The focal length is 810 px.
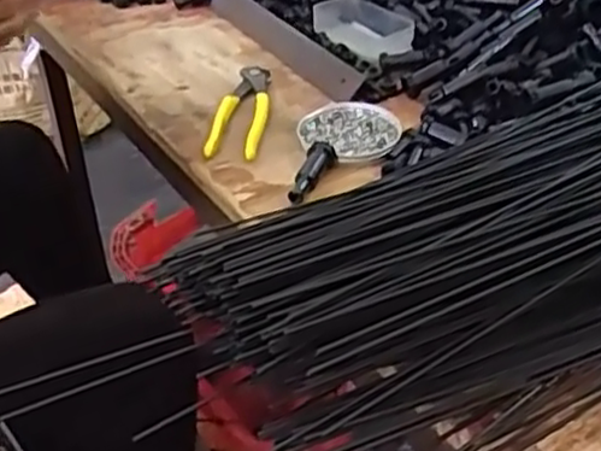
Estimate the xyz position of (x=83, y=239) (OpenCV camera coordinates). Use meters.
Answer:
(-0.315, 0.020, 1.180)

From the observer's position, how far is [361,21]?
0.878m

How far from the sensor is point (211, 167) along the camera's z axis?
0.689m

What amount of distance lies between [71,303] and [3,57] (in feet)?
4.310

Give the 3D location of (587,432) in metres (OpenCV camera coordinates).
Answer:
(0.160, 0.115, 0.447)

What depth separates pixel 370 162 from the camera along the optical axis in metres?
0.678

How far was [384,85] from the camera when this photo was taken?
788 mm

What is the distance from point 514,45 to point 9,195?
67.7 centimetres

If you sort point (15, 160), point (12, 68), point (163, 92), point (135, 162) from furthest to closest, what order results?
1. point (135, 162)
2. point (12, 68)
3. point (15, 160)
4. point (163, 92)

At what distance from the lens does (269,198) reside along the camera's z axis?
0.652 metres

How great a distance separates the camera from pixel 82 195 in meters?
1.127

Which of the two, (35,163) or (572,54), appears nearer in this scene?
(572,54)

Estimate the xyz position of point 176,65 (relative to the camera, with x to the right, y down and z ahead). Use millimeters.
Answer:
(-133, -171, 867)

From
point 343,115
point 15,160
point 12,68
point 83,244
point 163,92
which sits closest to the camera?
point 343,115

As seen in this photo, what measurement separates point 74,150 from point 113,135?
106.8 centimetres

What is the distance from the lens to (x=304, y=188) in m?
0.650

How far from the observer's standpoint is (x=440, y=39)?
32.79 inches

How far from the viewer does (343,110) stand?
0.742 meters

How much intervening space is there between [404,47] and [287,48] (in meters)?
0.131

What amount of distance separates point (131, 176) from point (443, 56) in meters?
1.510

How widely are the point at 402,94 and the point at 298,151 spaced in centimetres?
13.9

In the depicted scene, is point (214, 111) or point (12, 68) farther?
point (12, 68)

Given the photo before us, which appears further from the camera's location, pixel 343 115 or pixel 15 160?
pixel 15 160
